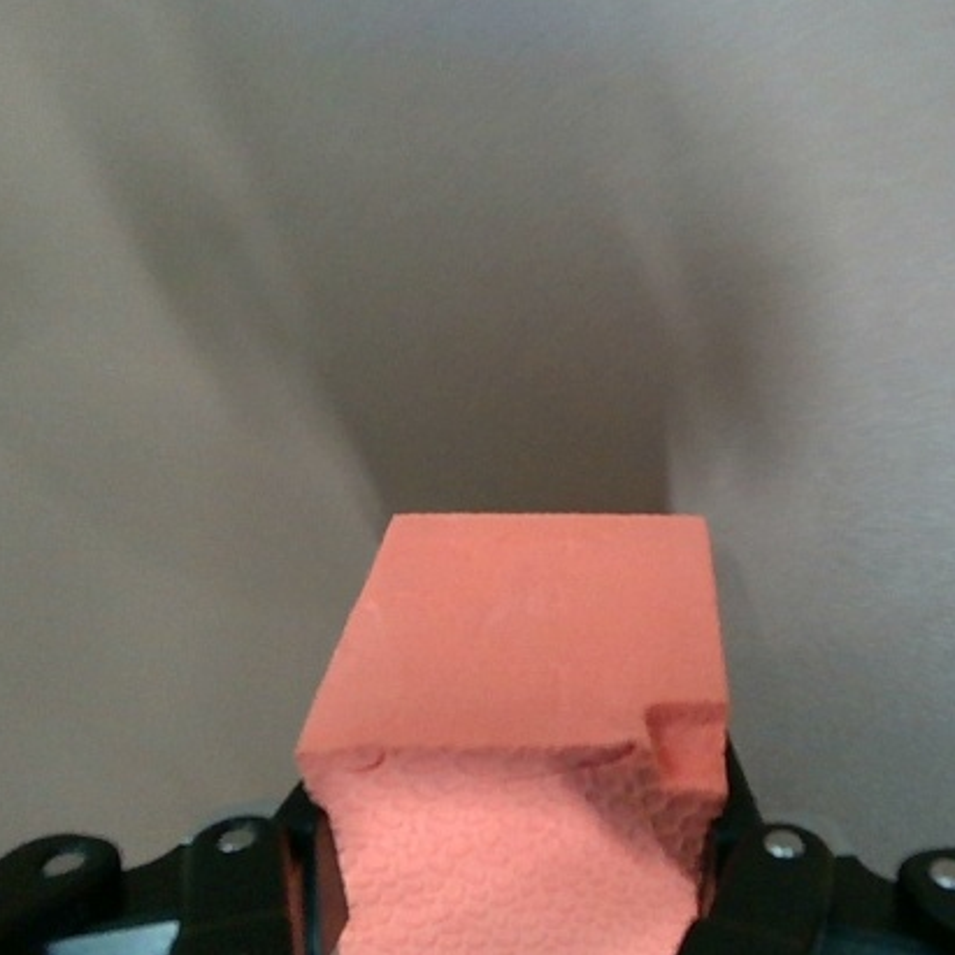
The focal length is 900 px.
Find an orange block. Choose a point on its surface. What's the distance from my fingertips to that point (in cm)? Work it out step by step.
Where the fingertips would meet: pixel (536, 789), depth ≈ 16.4 cm
Orange block: pixel (510, 751), depth ≈ 11.6 cm
Forward = object depth − fingertip depth = 11.6 − 16.4 = -4.8 cm
Right of the fingertips ≈ 0.0 cm
Down from the fingertips ≈ -2.3 cm
Straight-line distance = √(forward² + right² + down²) = √((-4.8)² + 0.0² + (-2.3)²) = 5.3 cm
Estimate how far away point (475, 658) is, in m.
0.131
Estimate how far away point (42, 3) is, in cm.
19.3
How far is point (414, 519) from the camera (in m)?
0.167
